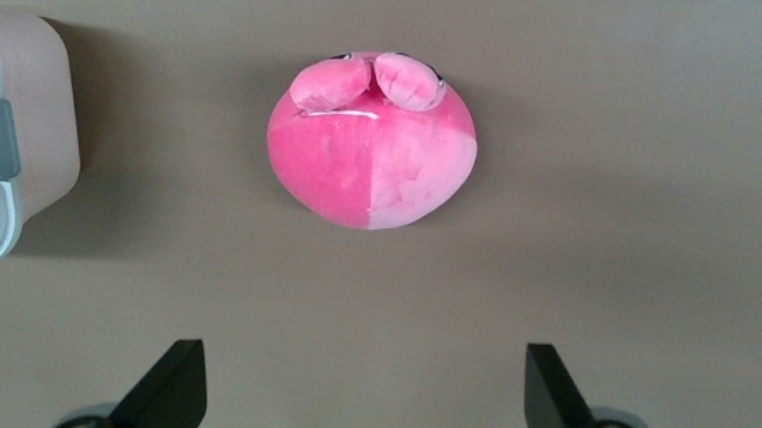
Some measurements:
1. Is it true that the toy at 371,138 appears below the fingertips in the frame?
nope
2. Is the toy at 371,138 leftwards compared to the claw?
yep
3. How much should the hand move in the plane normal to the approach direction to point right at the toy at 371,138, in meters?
left: 0.015, up: 0.044
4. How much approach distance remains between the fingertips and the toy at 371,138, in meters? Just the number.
0.274
